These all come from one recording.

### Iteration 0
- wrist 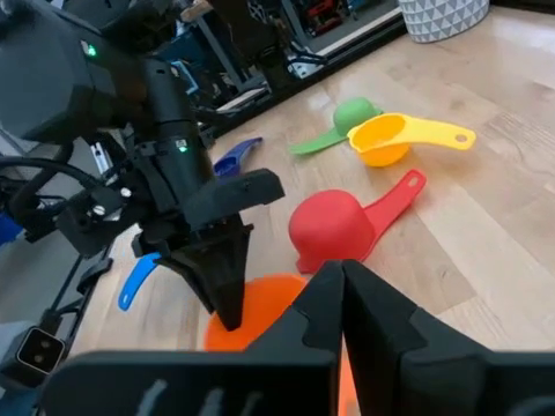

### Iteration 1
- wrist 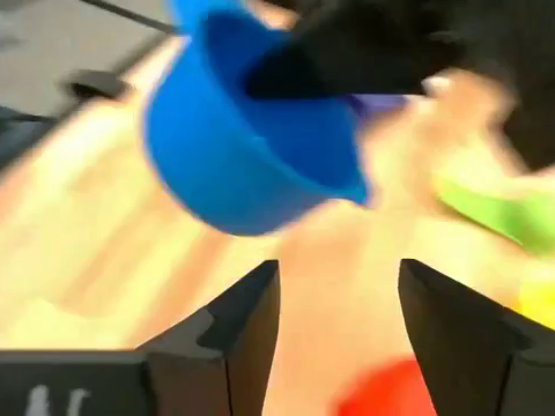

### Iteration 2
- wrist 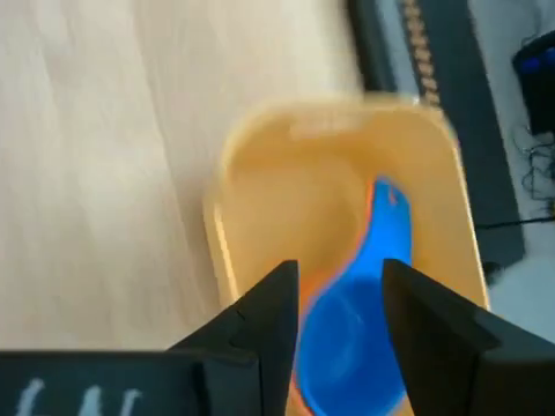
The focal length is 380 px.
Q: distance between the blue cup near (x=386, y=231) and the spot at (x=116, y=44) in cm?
approximately 17.9 cm

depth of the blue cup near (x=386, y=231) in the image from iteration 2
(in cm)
approximately 20.5 cm

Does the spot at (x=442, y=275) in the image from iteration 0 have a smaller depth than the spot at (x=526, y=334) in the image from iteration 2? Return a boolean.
false

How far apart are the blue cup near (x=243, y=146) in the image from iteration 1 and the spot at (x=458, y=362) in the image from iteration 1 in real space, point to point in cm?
approximately 7.6 cm

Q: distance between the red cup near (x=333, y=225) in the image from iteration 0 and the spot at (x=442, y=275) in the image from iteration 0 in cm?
approximately 9.3 cm

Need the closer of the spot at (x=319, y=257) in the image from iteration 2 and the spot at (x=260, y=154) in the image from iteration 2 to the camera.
the spot at (x=260, y=154) in the image from iteration 2

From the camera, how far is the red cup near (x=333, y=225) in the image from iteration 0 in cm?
approximately 31.1 cm

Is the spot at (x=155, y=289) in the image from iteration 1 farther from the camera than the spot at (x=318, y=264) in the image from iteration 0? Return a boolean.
false

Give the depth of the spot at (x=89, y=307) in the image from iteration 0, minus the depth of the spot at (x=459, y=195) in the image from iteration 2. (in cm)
29.5 cm

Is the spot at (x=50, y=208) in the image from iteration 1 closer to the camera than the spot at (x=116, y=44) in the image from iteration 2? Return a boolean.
false

